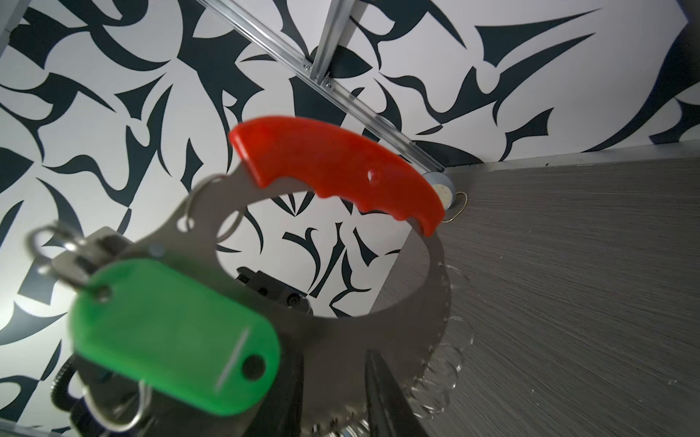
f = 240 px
Looking through the wrist camera, the vertical separation between the gripper's forward line and the red-orange grip at column 266, row 140 is 73 mm up.
In the gripper's forward direction, the gap from the tips to the red-orange grip at column 266, row 140 measures 26 mm.
Horizontally, the red-orange grip at column 266, row 140 is offset from the gripper to the left.
